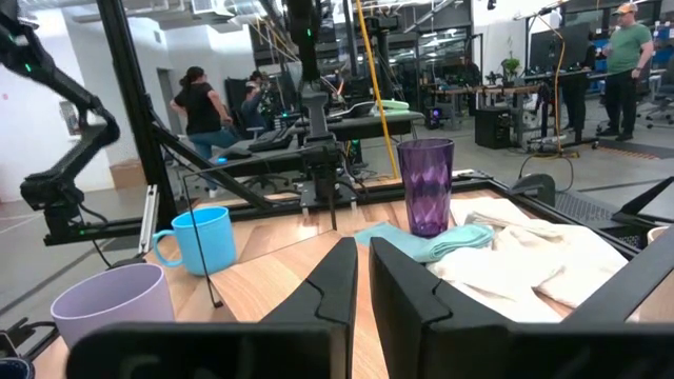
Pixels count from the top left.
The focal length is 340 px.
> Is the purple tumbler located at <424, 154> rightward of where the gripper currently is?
Yes
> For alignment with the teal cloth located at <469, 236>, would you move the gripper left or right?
Right
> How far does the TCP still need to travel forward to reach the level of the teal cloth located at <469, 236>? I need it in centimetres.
28.9 centimetres
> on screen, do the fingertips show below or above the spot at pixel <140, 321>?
Above
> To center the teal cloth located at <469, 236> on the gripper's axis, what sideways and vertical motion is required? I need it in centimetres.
15.9 centimetres to the right, then 14.8 centimetres down
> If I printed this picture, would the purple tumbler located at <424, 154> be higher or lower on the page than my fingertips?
Higher
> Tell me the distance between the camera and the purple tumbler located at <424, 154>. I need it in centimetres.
52.7 centimetres
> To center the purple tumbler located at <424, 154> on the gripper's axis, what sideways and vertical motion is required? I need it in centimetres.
12.7 centimetres to the right, then 7.5 centimetres down
